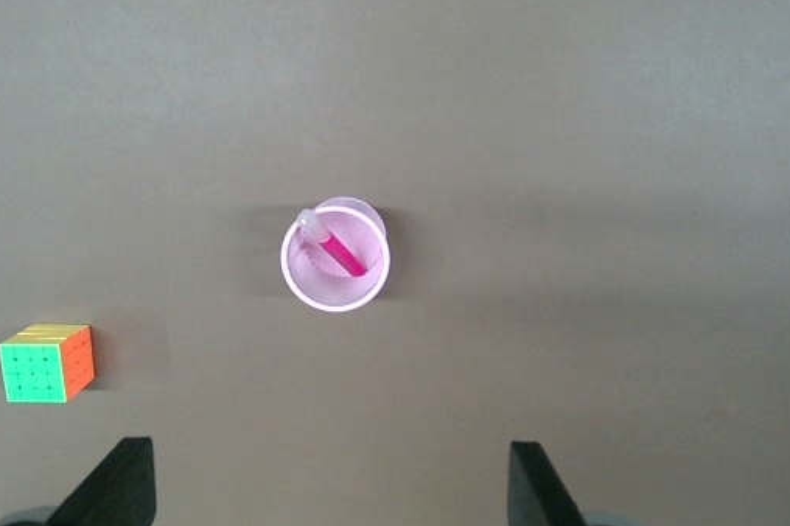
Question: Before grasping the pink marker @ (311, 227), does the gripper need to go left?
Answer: Yep

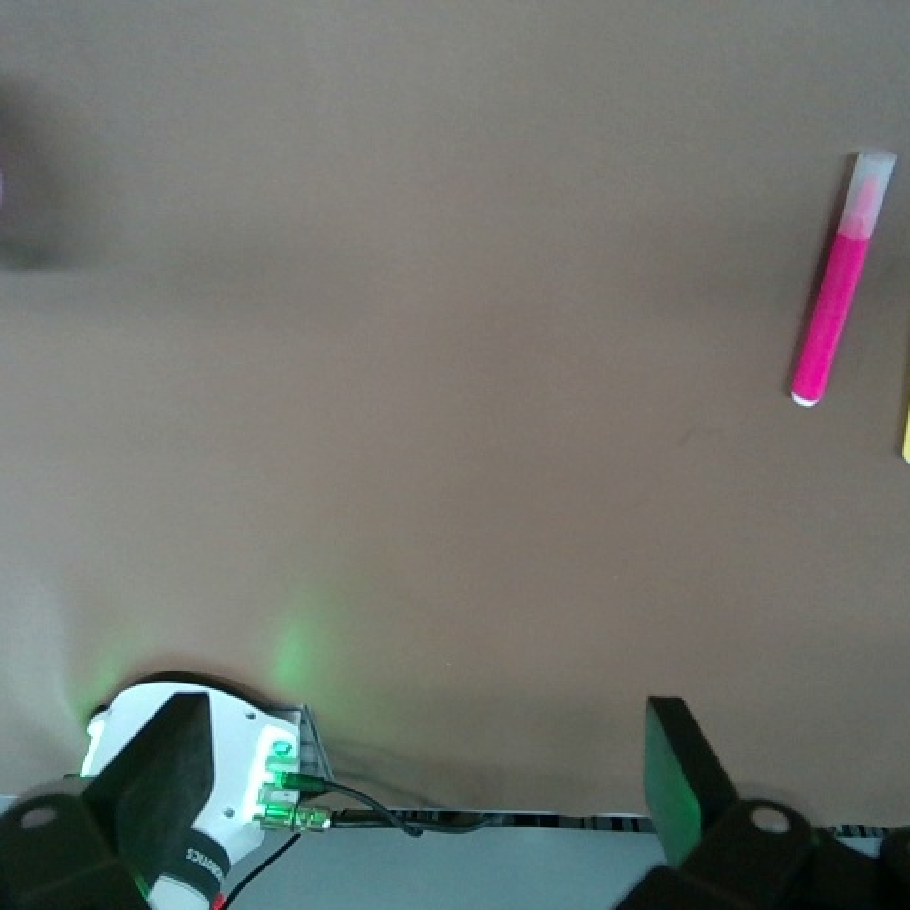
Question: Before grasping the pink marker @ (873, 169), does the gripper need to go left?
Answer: Nope

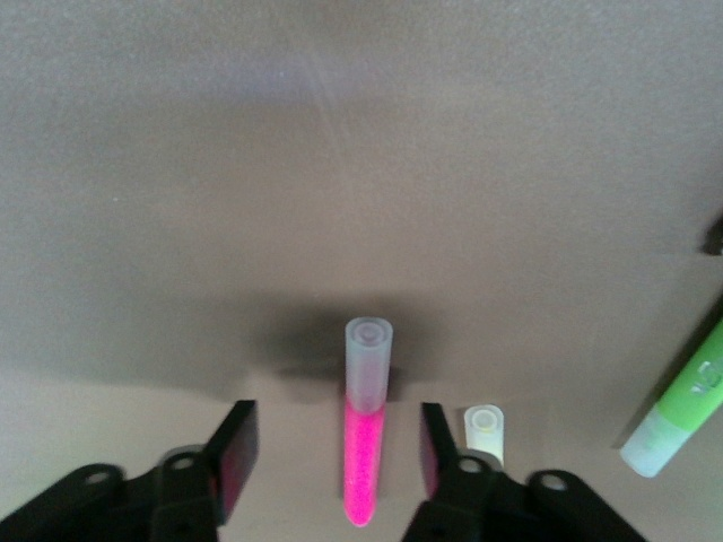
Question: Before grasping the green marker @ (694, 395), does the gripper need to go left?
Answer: Nope

